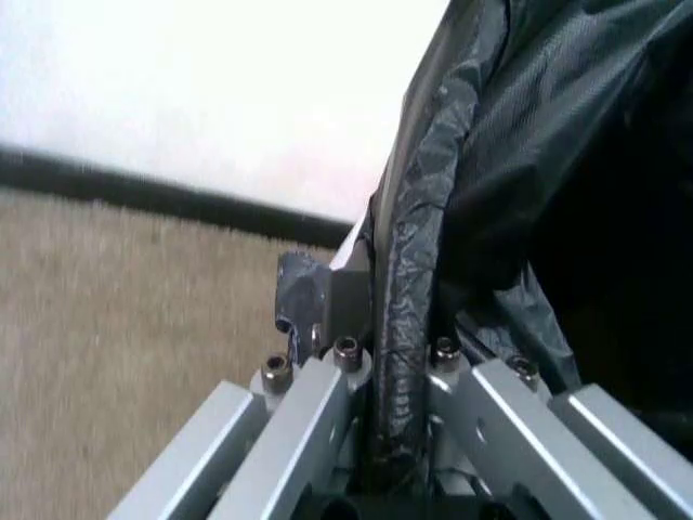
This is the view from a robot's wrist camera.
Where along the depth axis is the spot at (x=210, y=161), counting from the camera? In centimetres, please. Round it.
47 centimetres
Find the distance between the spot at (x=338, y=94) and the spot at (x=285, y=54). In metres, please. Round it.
0.07 metres
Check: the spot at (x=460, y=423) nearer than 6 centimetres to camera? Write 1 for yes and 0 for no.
0
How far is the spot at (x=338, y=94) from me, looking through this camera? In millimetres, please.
431 millimetres
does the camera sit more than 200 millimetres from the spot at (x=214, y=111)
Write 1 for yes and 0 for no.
1
